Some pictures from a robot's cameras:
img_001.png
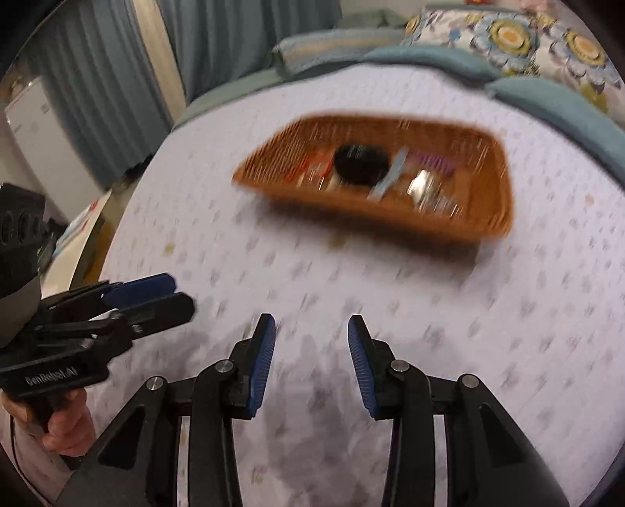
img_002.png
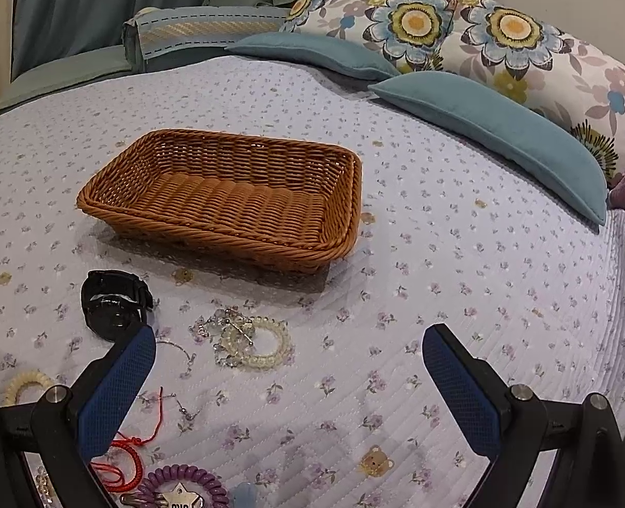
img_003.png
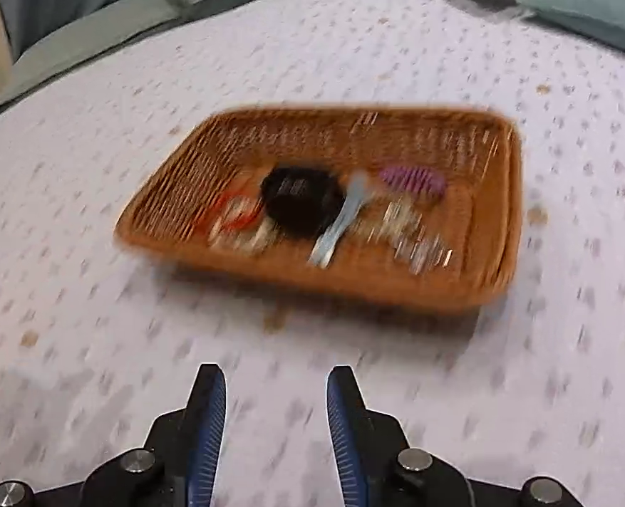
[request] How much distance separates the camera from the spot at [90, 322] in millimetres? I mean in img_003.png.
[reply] Roughly 320 mm from the viewpoint.
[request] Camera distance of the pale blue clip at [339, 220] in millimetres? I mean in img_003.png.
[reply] Around 316 mm.
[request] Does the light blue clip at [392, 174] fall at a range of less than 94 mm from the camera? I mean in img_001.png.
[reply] nope
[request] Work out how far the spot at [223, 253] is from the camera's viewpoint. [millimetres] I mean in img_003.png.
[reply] Roughly 271 mm from the viewpoint.
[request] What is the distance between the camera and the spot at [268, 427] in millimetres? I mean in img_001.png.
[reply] Close to 136 mm.
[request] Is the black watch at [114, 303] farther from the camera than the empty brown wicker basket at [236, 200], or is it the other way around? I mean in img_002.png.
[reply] Probably the empty brown wicker basket.
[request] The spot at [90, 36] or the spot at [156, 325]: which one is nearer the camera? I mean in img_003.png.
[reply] The closer one is the spot at [156, 325].
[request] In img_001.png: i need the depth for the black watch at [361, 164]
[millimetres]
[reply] Roughly 227 mm.
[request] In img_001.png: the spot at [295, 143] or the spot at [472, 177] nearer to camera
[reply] Looks like the spot at [472, 177].
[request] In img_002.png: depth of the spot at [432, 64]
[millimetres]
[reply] 784 mm.
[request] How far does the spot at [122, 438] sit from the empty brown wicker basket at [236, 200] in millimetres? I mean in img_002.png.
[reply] Around 276 mm.
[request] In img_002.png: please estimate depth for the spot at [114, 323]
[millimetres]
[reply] Its depth is about 208 mm.
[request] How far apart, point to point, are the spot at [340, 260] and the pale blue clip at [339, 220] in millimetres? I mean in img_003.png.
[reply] Best guess: 29 mm.
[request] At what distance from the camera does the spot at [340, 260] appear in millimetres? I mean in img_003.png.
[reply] That's 312 mm.
